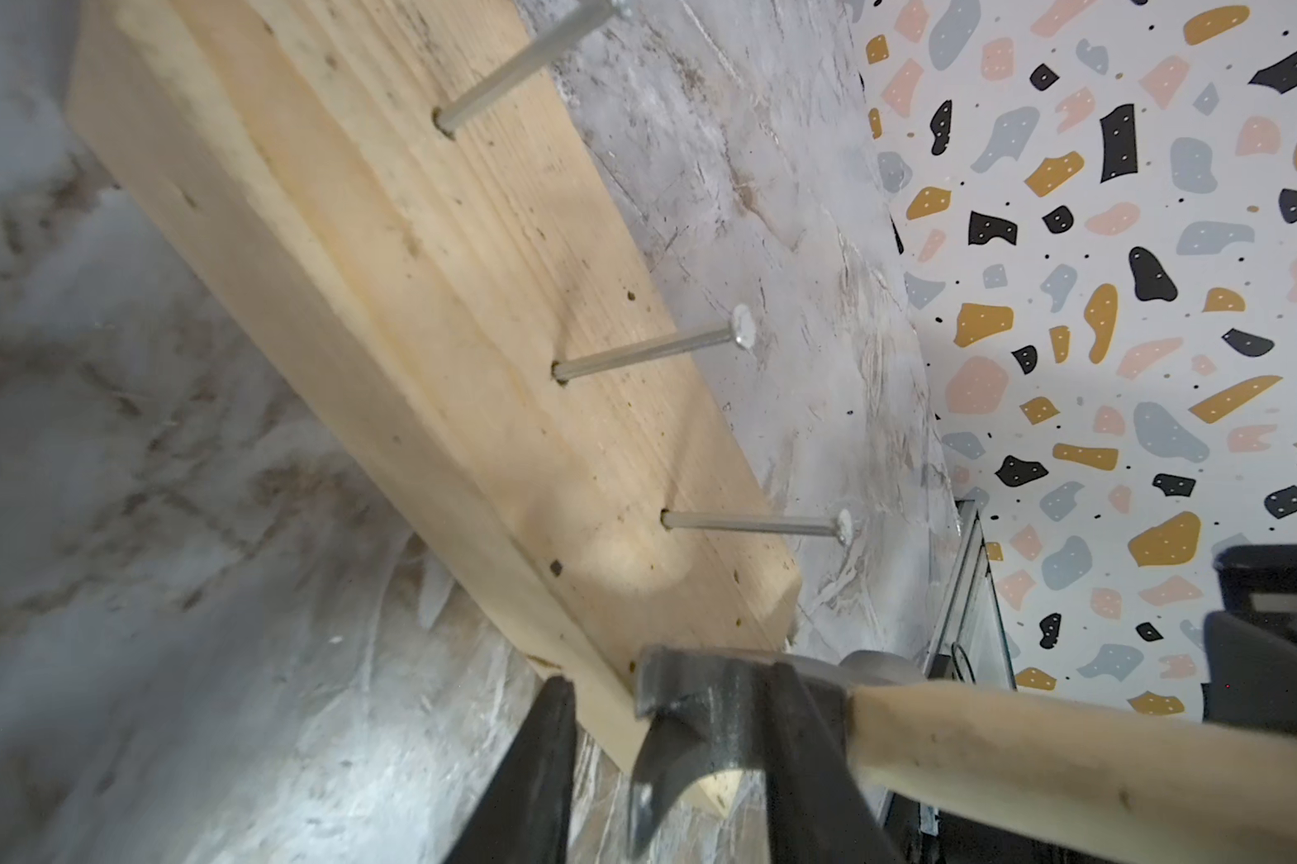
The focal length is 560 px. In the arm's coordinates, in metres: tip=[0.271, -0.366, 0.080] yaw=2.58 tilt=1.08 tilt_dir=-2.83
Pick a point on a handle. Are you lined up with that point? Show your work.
Handle: pixel (1125, 786)
Spot straight below the gripper: (449, 662)
Gap right in the picture ≈ 0.043 m
Gap up in the picture ≈ -0.010 m
Picture right, in the arm's axes = (cos(yaw), sin(yaw)) = (cos(2.58), sin(2.58)) = (-0.846, 0.533)
Picture up, in the arm's axes = (-sin(yaw), cos(yaw)) = (-0.533, -0.846)
Move = gap right * picture right + gap up * picture up = 0.043 * (-0.846, 0.533) + (-0.010) * (-0.533, -0.846) = (-0.031, 0.031) m
Goal = tip + move = (0.271, -0.366) + (-0.031, 0.031) = (0.240, -0.335) m
Distance to move = sqrt((-0.031)^2 + 0.031^2) = 0.044 m
Lined up (within 0.02 m)? 0.044 >= 0.02, so no
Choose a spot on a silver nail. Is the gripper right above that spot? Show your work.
Silver nail: pixel (679, 521)
Spot straight below the gripper: (449, 662)
Gap right in the picture ≈ 0.036 m
Gap up in the picture ≈ 0.031 m
Picture right, in the arm's axes = (cos(yaw), sin(yaw)) = (cos(2.58), sin(2.58)) = (-0.846, 0.533)
Picture up, in the arm's axes = (-sin(yaw), cos(yaw)) = (-0.533, -0.846)
Move = gap right * picture right + gap up * picture up = 0.036 * (-0.846, 0.533) + 0.031 * (-0.533, -0.846) = (-0.047, -0.007) m
Goal = tip + move = (0.271, -0.366) + (-0.047, -0.007) = (0.224, -0.373) m
Distance to move = sqrt((-0.047)^2 + (-0.007)^2) = 0.048 m
Lined up (within 0.02 m)? 0.048 >= 0.02, so no
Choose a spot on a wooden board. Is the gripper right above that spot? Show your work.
Wooden board: pixel (415, 263)
Spot straight below the gripper: (449, 662)
Gap right in the picture ≈ -0.038 m
Gap up in the picture ≈ 0.070 m
Picture right, in the arm's axes = (cos(yaw), sin(yaw)) = (cos(2.58), sin(2.58)) = (-0.846, 0.533)
Picture up, in the arm's axes = (-sin(yaw), cos(yaw)) = (-0.533, -0.846)
Move = gap right * picture right + gap up * picture up = -0.038 * (-0.846, 0.533) + 0.070 * (-0.533, -0.846) = (-0.005, -0.079) m
Goal = tip + move = (0.271, -0.366) + (-0.005, -0.079) = (0.266, -0.445) m
Distance to move = sqrt((-0.005)^2 + (-0.079)^2) = 0.079 m
Lined up (within 0.02 m)? 0.079 >= 0.02, so no
